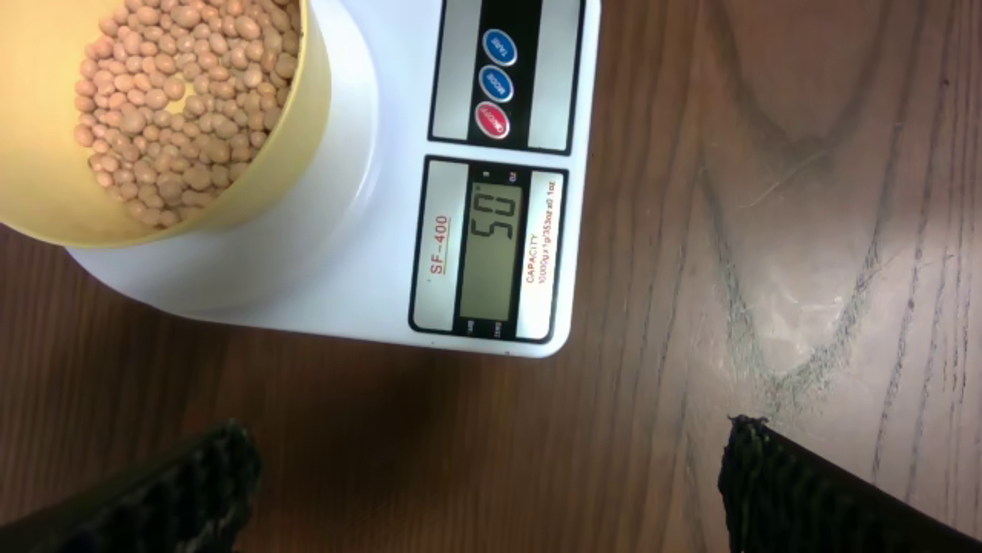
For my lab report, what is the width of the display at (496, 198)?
20 mm
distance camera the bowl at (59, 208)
158 mm
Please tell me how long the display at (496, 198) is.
52 mm
